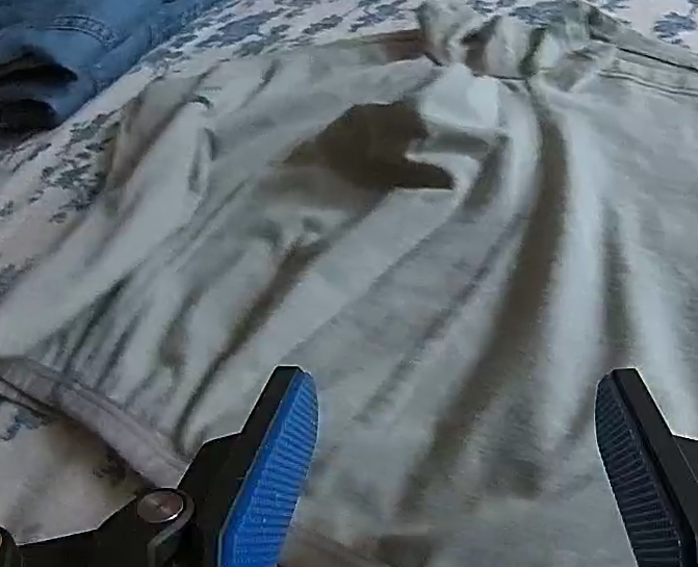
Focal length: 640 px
Input: For the spot at pixel (x=25, y=54) and the spot at pixel (x=626, y=457), whose distance to the camera is larger?
Output: spot at pixel (x=25, y=54)
Input: Which is closer to where the photo was taken from, the spot at pixel (x=32, y=1) or the spot at pixel (x=2, y=500)?
Output: spot at pixel (x=2, y=500)
Input: Need the farther of the spot at pixel (x=275, y=483) and the spot at pixel (x=128, y=525) from the camera.
Output: spot at pixel (x=275, y=483)
Input: depth of the spot at pixel (x=285, y=454)
(in inches) A rough figure will do. Number only.
Output: 4
